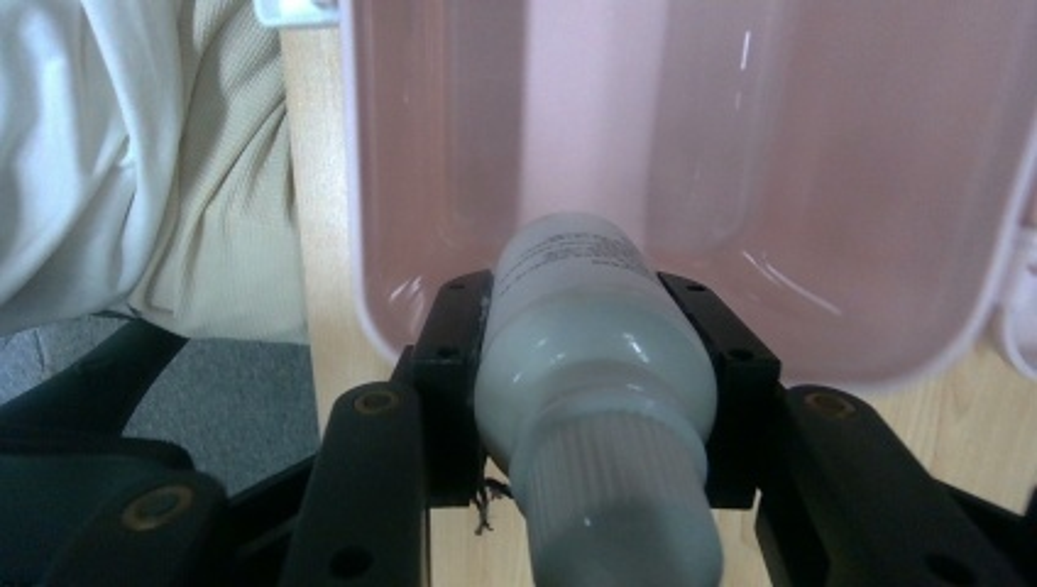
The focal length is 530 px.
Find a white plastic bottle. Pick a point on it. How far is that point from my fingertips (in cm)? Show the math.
Where the fingertips would meet: pixel (559, 324), depth ≈ 11.2 cm
White plastic bottle: pixel (595, 385), depth ≈ 6.5 cm
Ahead = object depth - fingertip depth = 6.5 - 11.2 = -4.7 cm
Right of the fingertips ≈ 0.1 cm
Down from the fingertips ≈ 0.5 cm
Straight-line distance = √(ahead² + right² + down²) = √((-4.7)² + 0.1² + 0.5²) = 4.7 cm
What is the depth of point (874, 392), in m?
0.140
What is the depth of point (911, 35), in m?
0.169
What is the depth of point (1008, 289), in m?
0.131
